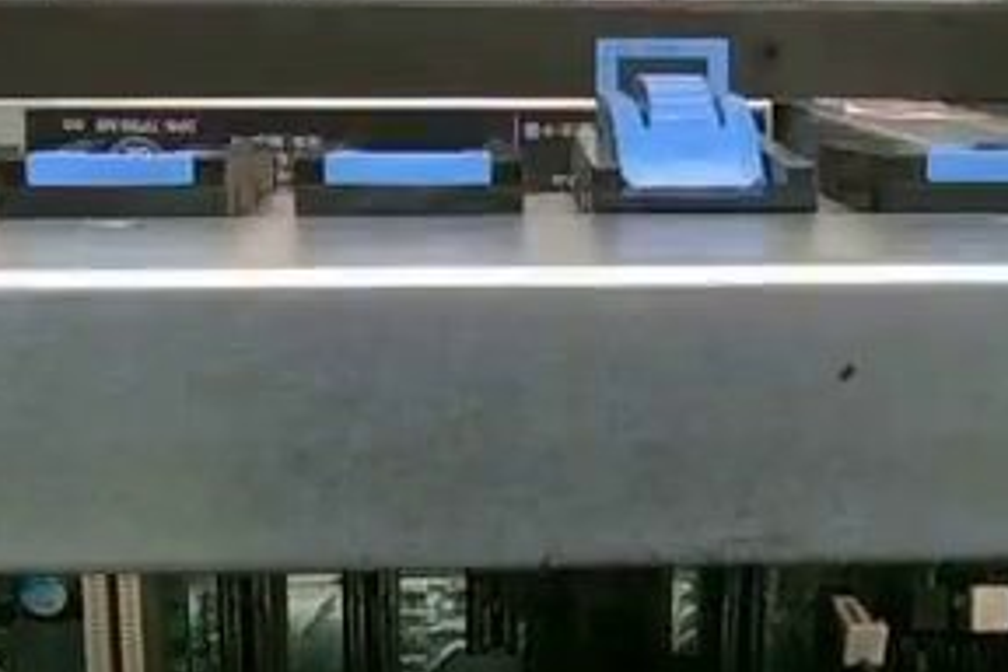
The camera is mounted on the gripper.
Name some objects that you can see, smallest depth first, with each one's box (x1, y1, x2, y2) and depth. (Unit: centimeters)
1. black plastic part: [294, 147, 525, 217], 9.3 cm
2. blue latch: [24, 150, 200, 189], 9.5 cm
3. blue latch: [322, 150, 494, 189], 9.5 cm
4. black plastic part: [574, 126, 819, 214], 9.8 cm
5. blue latch: [595, 38, 766, 189], 10.6 cm
6. blue capacitor: [14, 574, 70, 620], 22.4 cm

